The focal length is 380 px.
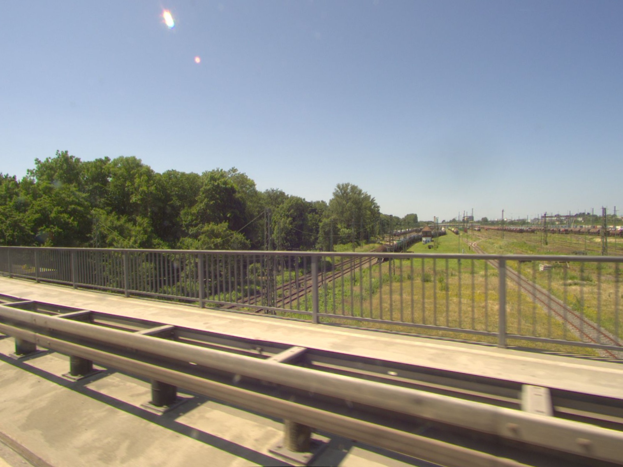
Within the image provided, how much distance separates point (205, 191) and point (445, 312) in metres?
50.0

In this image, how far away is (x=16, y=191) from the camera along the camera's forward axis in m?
50.3

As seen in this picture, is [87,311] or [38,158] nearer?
[87,311]

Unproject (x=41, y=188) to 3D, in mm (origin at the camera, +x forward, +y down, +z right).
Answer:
(53873, -6264, -39237)

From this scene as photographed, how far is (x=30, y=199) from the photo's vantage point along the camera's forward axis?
50.9m

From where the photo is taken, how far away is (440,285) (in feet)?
183

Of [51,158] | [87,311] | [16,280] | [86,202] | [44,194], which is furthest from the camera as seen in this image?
[51,158]

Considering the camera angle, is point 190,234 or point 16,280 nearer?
point 16,280

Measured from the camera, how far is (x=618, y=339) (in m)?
34.0

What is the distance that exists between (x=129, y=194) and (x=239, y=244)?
27670 millimetres

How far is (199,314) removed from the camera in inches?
1800

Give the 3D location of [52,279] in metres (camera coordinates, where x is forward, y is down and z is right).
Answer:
(9.95, 1.20, -6.97)

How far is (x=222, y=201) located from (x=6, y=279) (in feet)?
217

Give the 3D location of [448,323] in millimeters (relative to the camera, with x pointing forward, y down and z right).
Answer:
(38160, 8578, 13456)

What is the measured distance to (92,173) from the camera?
69419mm

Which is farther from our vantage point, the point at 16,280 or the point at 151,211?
the point at 151,211

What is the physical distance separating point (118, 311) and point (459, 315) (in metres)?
40.3

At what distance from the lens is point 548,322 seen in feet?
128

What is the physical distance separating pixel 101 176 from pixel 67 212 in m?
20.9

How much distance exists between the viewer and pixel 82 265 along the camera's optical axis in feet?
29.3

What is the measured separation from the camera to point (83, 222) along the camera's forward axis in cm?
5660

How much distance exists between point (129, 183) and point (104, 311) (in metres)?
68.8

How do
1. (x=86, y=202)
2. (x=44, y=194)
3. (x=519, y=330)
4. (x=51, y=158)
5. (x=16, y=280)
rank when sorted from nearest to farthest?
(x=16, y=280) < (x=519, y=330) < (x=44, y=194) < (x=86, y=202) < (x=51, y=158)
